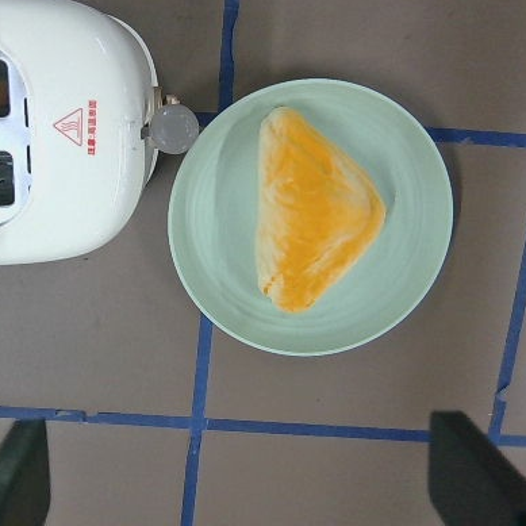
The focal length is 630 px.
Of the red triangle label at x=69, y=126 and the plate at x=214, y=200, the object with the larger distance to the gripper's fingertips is the plate.
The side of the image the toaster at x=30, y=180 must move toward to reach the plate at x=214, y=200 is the right.
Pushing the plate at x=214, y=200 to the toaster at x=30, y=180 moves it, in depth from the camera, closer
